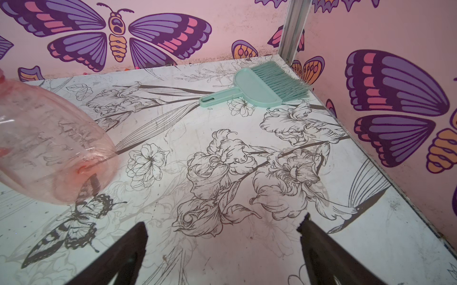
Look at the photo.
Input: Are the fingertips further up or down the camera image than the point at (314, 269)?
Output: up
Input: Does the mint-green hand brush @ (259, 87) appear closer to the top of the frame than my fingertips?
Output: yep
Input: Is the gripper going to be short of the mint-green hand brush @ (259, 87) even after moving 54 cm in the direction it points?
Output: nope
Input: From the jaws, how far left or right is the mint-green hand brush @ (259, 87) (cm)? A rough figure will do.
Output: right 6 cm
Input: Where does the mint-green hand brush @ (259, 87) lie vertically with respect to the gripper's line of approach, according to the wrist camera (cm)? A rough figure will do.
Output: up 4 cm
